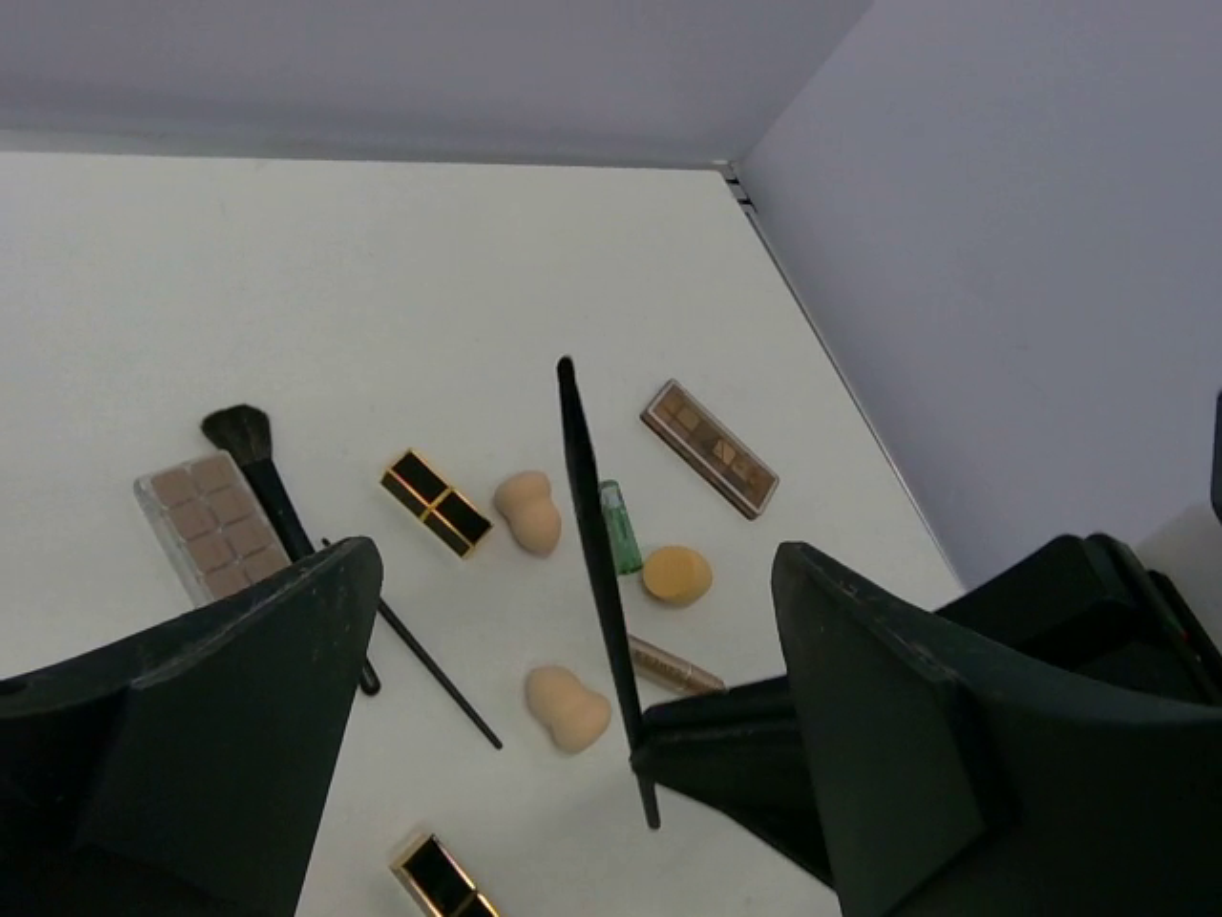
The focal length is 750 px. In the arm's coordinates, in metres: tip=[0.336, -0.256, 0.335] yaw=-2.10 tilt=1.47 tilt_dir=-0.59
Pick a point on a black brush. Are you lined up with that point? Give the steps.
Black brush: at (239, 428)
Spot straight below the gripper: (303, 787)
Offset right in the picture ≈ -0.079 m
Offset up in the picture ≈ 0.188 m
Picture right, in the arm's axes = (cos(yaw), sin(yaw)) = (cos(-2.10), sin(-2.10)) = (-0.505, -0.863)
Picture up, in the arm's axes = (-sin(yaw), cos(yaw)) = (0.863, -0.505)
Move = offset right × picture right + offset up × picture up = -0.079 × (-0.505, -0.863) + 0.188 × (0.863, -0.505) = (0.202, -0.027) m
New position = tip + move = (0.336, -0.256) + (0.202, -0.027) = (0.538, -0.283) m
Length of the move = √(0.202² + (-0.027)²) = 0.204 m
Lined up (within 0.02 m)? 0.204 ≥ 0.02, so no
